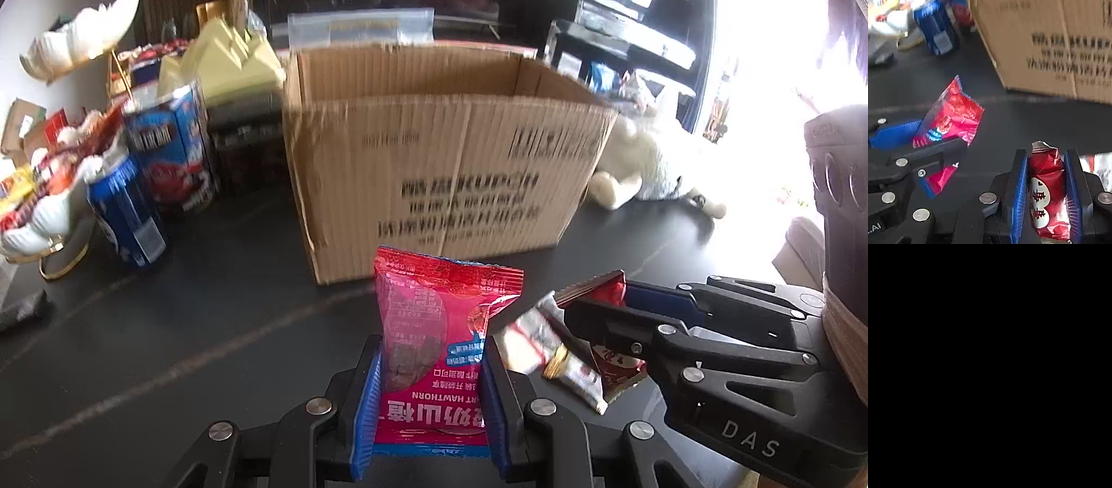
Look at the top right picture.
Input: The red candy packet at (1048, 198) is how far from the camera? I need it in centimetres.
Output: 10.5 cm.
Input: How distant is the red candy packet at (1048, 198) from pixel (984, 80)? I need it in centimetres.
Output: 25.3 cm.
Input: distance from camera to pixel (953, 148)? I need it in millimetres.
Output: 142 mm.
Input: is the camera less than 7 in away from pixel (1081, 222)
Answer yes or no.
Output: Yes.
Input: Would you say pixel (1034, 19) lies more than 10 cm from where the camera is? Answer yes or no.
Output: Yes.
